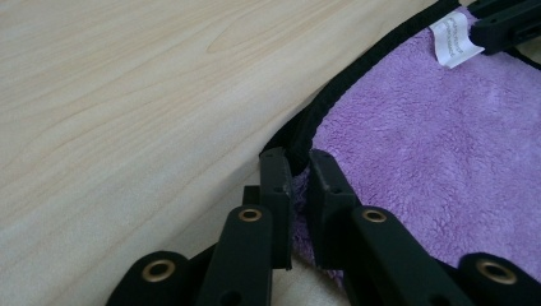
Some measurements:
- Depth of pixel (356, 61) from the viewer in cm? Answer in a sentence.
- From the lens, pixel (356, 61) is about 15.3 cm away.
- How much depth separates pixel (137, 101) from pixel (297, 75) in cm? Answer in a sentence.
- Measured from the camera, pixel (297, 75) sits behind pixel (137, 101) by 2.4 cm.
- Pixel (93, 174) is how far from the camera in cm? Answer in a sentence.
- Judging by eye, pixel (93, 174) is 10.5 cm from the camera.
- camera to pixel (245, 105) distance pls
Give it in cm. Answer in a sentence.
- From the lens, pixel (245, 105) is about 13.2 cm away.
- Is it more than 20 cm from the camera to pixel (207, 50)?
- no
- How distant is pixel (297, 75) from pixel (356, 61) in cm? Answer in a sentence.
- As the crow flies, pixel (356, 61) to pixel (297, 75) is 3.5 cm.
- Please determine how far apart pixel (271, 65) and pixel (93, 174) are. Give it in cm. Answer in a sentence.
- The vector from pixel (271, 65) to pixel (93, 174) has a length of 9.7 cm.
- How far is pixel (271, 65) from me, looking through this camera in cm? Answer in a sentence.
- The range from the camera to pixel (271, 65) is 14.7 cm.
